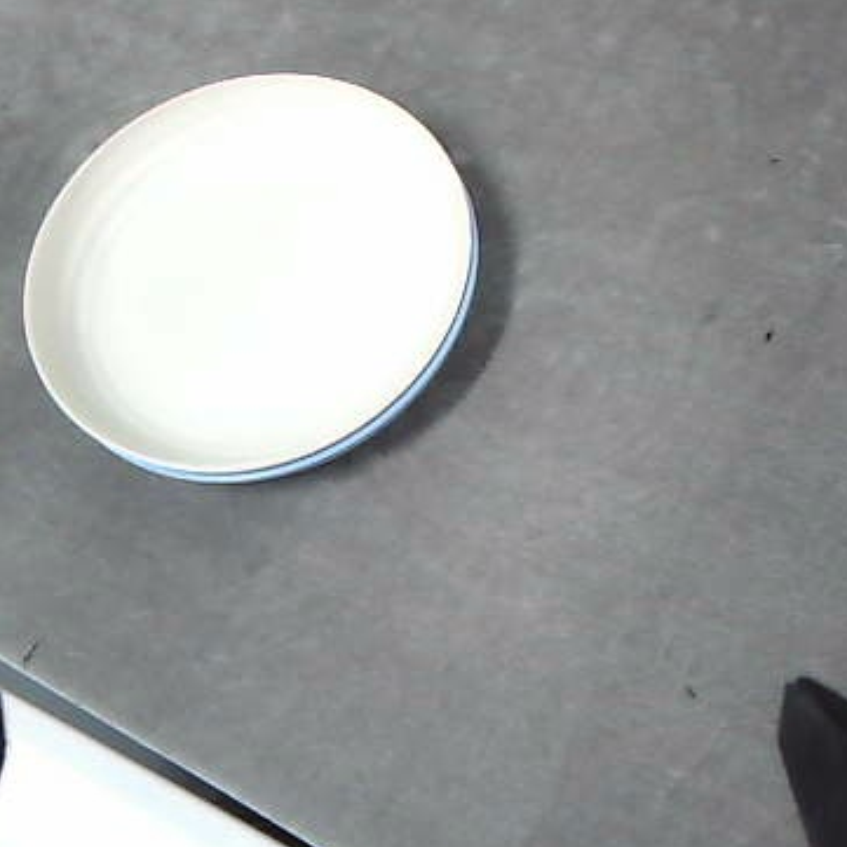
Determine the axial distance between the fingertips and the white plate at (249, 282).
[A] 131.8 centimeters
[B] 71.1 centimeters
[C] 38.4 centimeters
Answer:
C
The white plate: left or right of the hand?
[A] right
[B] left
Answer:
B
